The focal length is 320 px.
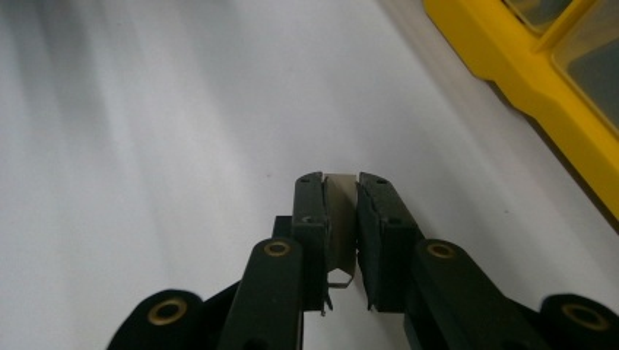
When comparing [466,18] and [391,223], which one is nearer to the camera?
[391,223]

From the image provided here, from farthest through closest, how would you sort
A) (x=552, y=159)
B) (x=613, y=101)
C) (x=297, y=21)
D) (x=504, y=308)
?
(x=297, y=21), (x=552, y=159), (x=613, y=101), (x=504, y=308)

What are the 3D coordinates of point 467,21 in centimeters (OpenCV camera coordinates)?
(7.4, -7.2, 14.7)

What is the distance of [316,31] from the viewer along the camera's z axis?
17.7 centimetres

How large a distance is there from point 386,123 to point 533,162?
0.068 meters

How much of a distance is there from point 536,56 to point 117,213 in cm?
19.7

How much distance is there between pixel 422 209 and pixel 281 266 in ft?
0.308

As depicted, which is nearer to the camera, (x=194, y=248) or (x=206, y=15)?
(x=194, y=248)

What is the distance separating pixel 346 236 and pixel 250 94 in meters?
0.105

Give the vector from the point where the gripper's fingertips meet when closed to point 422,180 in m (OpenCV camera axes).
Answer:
(0.042, -0.004, 0.031)

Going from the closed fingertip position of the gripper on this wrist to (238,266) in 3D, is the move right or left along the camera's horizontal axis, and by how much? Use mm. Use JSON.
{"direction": "left", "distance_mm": 39}

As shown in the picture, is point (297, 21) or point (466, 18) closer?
point (466, 18)

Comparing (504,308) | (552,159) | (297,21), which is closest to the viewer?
(504,308)

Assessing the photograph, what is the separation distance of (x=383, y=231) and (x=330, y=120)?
95 millimetres

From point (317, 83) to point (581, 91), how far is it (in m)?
0.111

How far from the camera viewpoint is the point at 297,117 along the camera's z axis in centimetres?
15.8

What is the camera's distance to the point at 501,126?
0.491 ft

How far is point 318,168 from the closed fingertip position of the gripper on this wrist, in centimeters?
3.7

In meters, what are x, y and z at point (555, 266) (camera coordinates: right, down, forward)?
(0.099, 0.037, 0.127)

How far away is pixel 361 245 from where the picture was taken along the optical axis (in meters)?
0.084

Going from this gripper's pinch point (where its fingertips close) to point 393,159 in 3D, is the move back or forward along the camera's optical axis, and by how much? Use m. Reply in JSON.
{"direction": "forward", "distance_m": 0.035}

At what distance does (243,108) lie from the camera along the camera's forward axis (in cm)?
16.2

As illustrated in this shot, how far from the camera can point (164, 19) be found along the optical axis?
0.187 metres

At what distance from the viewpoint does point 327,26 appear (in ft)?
0.582

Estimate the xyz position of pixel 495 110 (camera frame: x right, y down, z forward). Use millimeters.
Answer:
(90, -31, 153)

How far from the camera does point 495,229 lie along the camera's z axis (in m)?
0.133

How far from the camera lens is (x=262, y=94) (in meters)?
0.164
